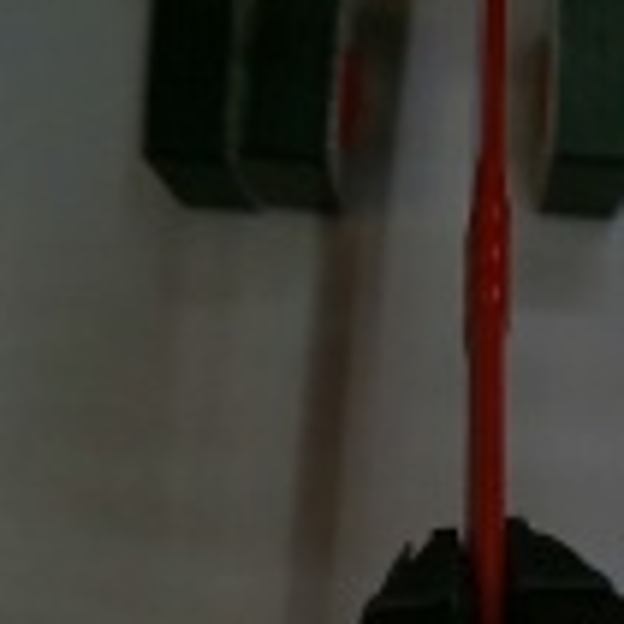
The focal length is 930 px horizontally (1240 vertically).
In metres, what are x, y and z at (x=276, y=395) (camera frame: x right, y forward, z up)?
(-0.009, 0.242, -0.016)

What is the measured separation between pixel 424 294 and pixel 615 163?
5.7 centimetres

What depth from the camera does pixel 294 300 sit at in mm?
245

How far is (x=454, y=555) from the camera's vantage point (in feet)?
0.368

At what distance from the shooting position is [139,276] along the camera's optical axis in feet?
0.827

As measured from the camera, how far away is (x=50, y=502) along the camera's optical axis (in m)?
0.248

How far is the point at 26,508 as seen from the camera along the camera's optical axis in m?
0.249

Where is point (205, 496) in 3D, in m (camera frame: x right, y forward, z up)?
(-0.027, 0.242, -0.036)

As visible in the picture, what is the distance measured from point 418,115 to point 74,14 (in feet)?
0.310

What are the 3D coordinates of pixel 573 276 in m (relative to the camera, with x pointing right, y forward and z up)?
(0.067, 0.235, 0.007)

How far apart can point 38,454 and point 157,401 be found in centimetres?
3.3

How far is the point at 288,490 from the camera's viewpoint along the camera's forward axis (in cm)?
23.8

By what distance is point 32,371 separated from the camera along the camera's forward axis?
9.96 inches

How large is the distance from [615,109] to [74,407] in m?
0.146

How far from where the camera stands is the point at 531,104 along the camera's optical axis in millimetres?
242

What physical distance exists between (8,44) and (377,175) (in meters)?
0.102

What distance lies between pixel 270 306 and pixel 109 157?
0.172 feet

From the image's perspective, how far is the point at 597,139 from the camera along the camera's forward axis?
20.3 centimetres
